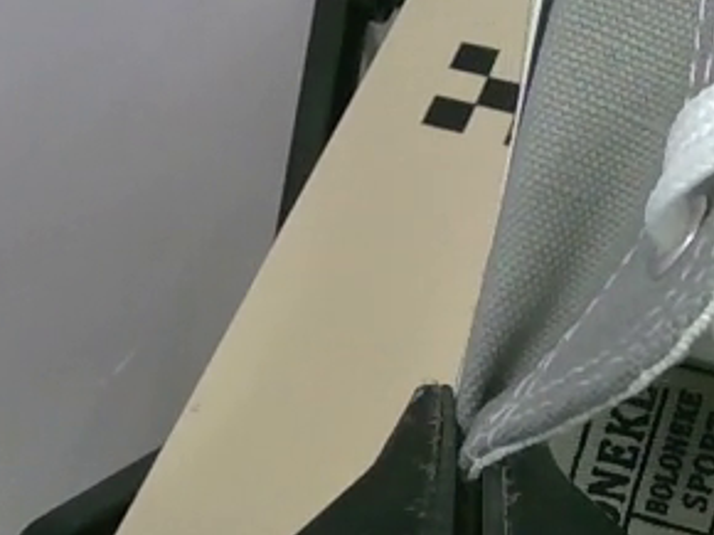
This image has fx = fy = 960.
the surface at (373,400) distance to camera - 8.8 in
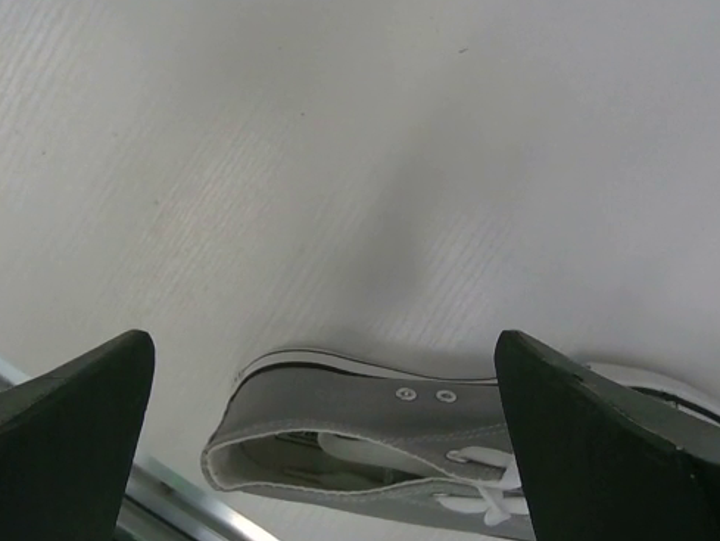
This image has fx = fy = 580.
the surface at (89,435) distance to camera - 4.2 in
